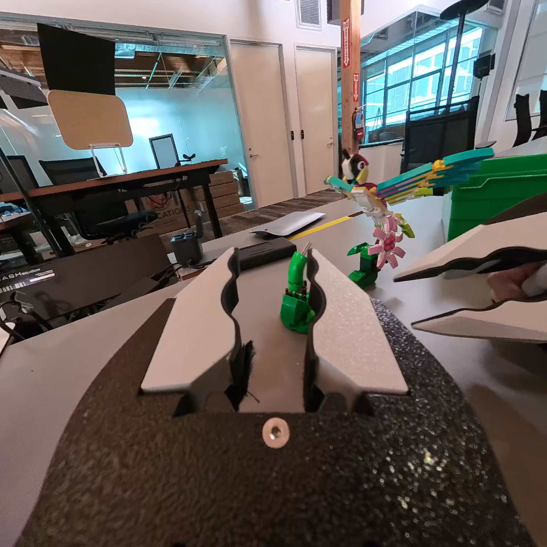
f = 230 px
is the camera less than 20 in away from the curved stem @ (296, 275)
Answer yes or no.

yes

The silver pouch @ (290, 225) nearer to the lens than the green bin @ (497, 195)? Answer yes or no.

no

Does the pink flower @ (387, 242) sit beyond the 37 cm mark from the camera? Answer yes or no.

no

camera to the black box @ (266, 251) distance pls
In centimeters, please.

39.5

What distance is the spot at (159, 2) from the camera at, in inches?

107.6

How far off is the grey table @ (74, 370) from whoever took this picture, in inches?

9.3

